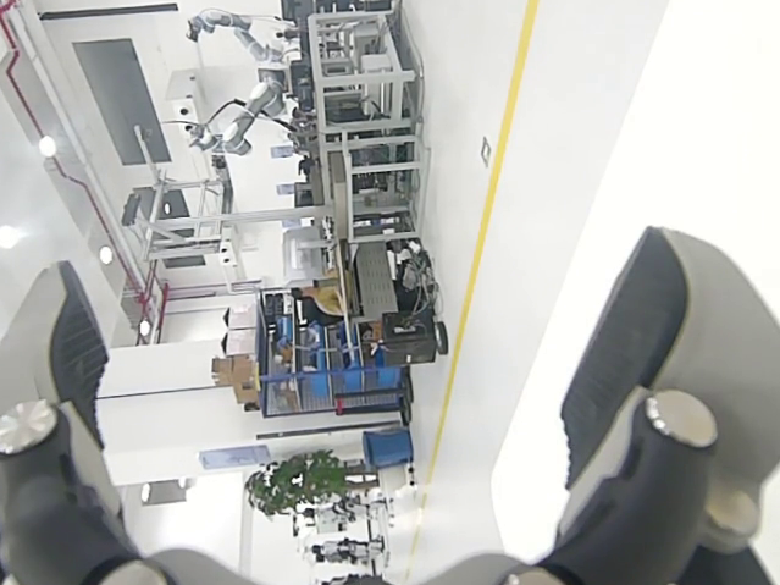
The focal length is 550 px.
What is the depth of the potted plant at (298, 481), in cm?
598.1
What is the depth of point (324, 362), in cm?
548.8
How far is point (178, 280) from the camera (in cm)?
729.2
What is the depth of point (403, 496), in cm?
591.8
